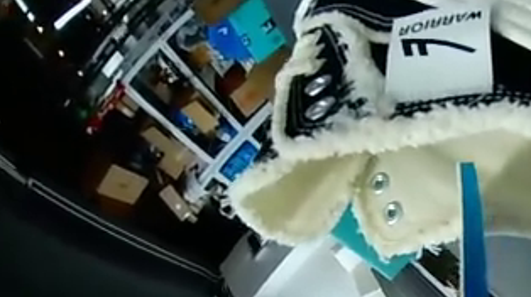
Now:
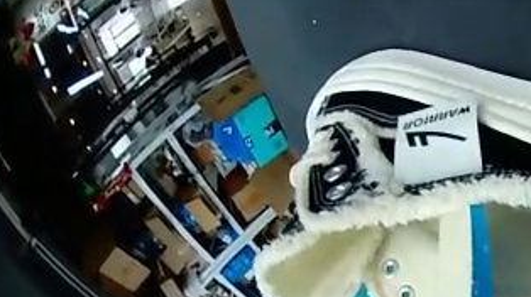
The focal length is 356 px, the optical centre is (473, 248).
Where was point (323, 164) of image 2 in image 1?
[306, 74]
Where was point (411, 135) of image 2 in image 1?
[408, 42]
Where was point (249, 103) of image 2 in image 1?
[245, 2]
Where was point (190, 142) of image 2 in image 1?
[184, 47]
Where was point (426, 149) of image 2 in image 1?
[426, 60]
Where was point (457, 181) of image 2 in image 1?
[460, 103]
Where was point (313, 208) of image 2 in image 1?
[290, 131]
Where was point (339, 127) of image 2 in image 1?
[326, 30]
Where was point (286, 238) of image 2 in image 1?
[260, 166]
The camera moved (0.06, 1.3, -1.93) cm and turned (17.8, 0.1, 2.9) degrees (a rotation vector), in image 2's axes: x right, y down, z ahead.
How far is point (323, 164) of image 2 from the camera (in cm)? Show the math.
Same point in image 1: (306, 74)
Lens distortion: too large to triangulate
Depth by eye ≈ 15.8 cm
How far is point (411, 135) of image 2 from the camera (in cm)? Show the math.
Same point in image 1: (408, 42)
Lens distortion: too large to triangulate
Depth by eye ≈ 13.4 cm
